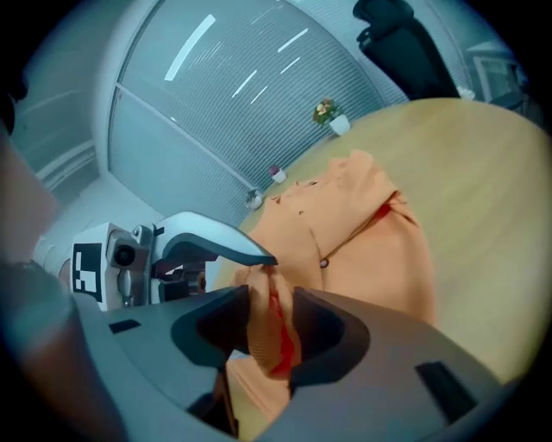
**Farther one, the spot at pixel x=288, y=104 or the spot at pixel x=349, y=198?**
The spot at pixel x=288, y=104.

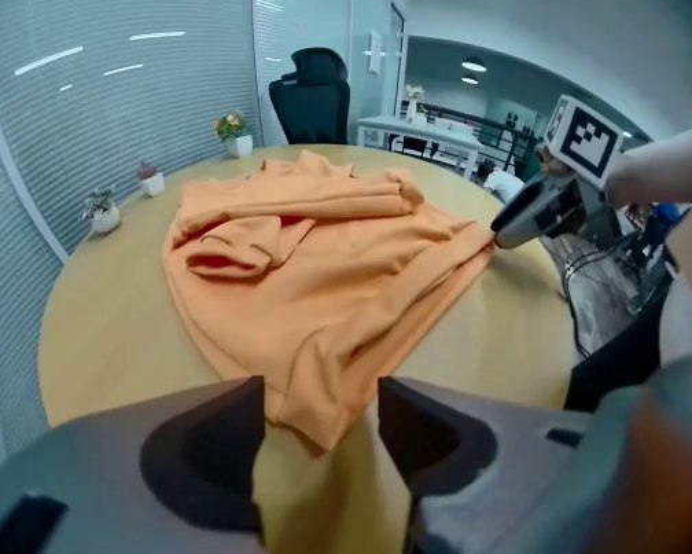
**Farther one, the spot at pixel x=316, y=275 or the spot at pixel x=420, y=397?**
The spot at pixel x=316, y=275.

